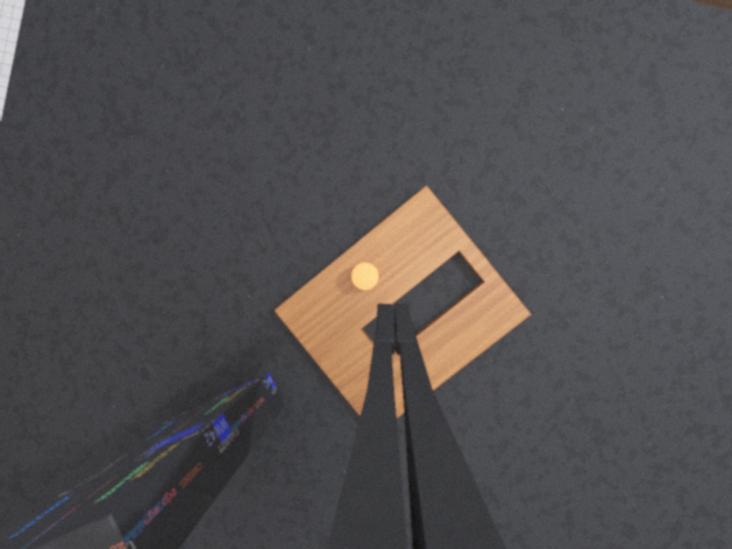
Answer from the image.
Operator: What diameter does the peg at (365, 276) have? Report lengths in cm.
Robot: 2.0 centimeters
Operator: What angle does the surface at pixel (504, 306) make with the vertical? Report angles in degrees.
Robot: 90 deg
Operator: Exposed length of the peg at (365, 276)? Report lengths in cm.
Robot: 1.4 centimeters
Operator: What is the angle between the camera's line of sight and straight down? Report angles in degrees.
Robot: 4 deg
